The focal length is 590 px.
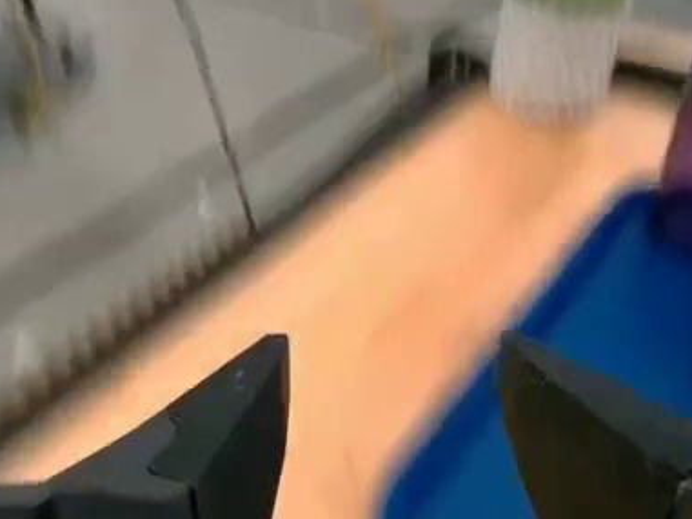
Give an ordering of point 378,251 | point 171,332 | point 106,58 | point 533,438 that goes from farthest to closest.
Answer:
point 106,58 > point 378,251 > point 171,332 > point 533,438

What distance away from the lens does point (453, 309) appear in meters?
0.438

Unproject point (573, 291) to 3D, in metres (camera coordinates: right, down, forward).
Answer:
(0.173, 0.024, 0.446)

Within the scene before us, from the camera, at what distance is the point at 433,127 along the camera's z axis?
2.059 ft

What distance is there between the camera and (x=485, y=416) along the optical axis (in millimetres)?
369

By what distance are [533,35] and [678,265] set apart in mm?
275

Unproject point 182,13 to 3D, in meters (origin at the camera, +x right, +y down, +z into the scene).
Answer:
(-0.891, -1.343, 3.191)

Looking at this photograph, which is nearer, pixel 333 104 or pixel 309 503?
pixel 309 503

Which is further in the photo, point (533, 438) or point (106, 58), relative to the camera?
point (106, 58)

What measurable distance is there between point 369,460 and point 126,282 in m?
1.519

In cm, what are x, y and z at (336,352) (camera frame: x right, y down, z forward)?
(-0.6, 6.5, 41.3)

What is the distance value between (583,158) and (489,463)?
0.354m

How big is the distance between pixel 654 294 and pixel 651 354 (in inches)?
2.40

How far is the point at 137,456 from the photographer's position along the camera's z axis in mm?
61

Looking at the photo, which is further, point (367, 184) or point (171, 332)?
point (367, 184)

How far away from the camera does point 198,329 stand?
43.4 cm

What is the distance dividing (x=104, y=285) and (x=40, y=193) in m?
0.567

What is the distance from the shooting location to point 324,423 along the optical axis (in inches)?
14.65

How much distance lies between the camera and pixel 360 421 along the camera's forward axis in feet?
1.221

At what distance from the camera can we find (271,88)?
2522 mm

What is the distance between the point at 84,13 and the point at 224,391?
3529 mm

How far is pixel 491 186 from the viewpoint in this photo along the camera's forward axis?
0.552 meters

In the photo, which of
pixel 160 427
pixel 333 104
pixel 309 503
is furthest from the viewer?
pixel 333 104
